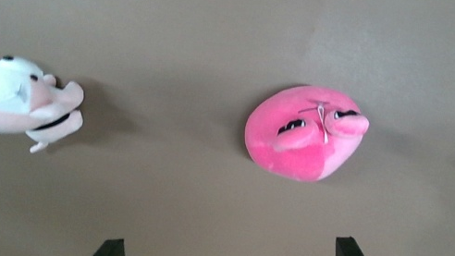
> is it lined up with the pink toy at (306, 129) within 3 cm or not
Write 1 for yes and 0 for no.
0
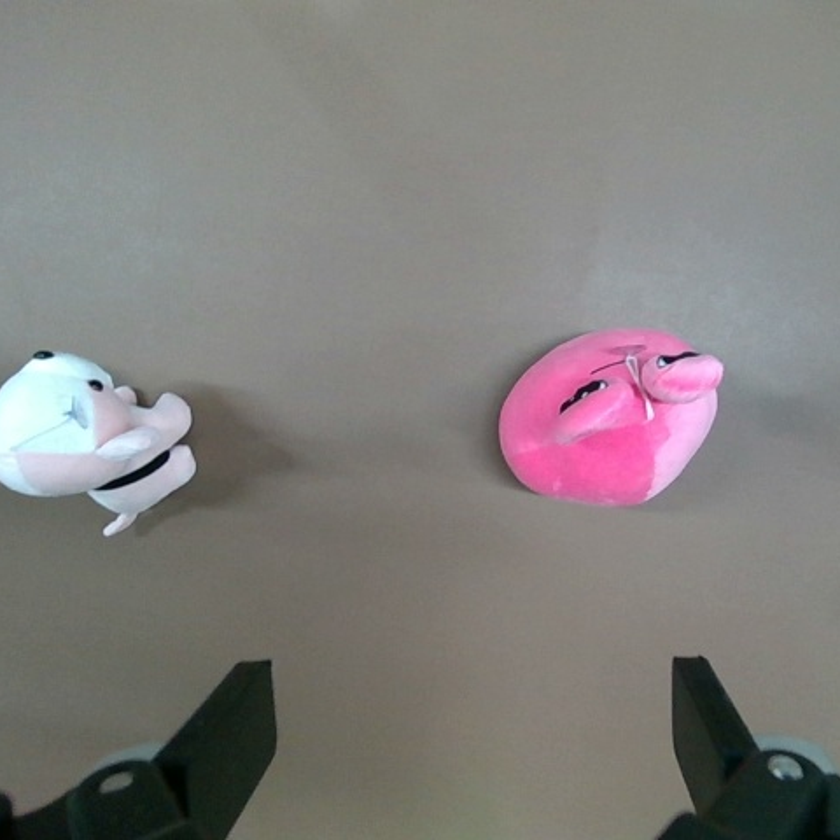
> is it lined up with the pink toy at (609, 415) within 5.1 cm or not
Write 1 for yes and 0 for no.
0
